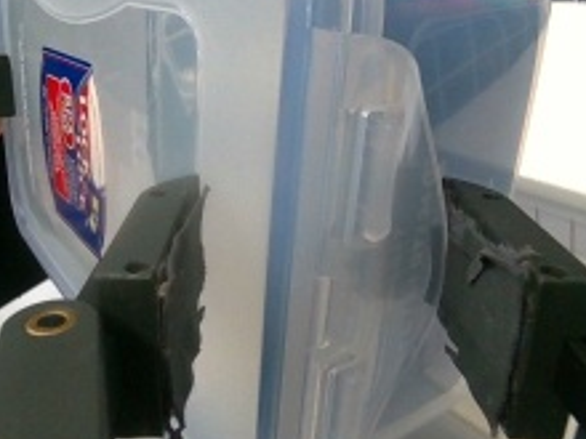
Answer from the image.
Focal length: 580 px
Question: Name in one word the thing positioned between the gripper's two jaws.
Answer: Container

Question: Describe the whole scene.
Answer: A translucent plastic container with a blue strip and a clear side flap fills much of the view, with a red and blue label on its left side. Two dark gripper jaws with ragged, worn inner pads are on either side of the flap. A bright white area is visible at the right edge.

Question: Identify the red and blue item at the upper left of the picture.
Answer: It is a printed label or sticker on the clear plastic.

Question: Which one is deeper in the image, the spot at pixel [376, 246] or the spot at pixel [491, 150]?
Answer: That would be the spot at pixel [491, 150].

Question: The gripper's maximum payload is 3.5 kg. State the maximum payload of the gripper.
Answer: The gripper's maximum payload is 3.5 kg.

Question: Let me know the depth of the container at [230, 81]. Give it in mm.
Answer: 91 millimeters from the camera.

